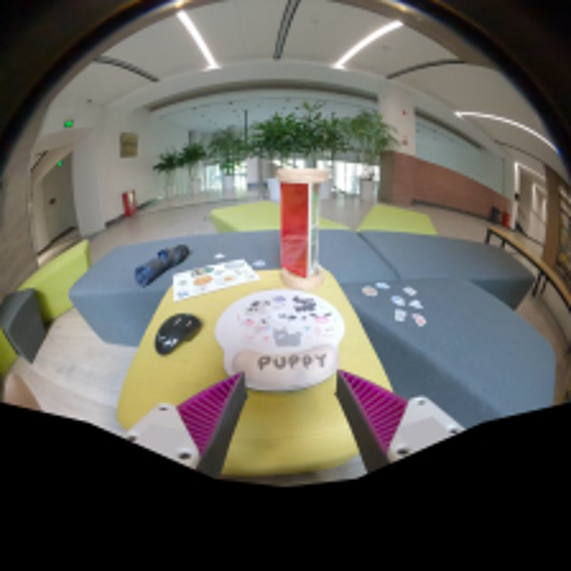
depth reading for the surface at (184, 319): 37 cm
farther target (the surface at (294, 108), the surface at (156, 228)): the surface at (294, 108)
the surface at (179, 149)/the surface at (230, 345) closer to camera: the surface at (230, 345)
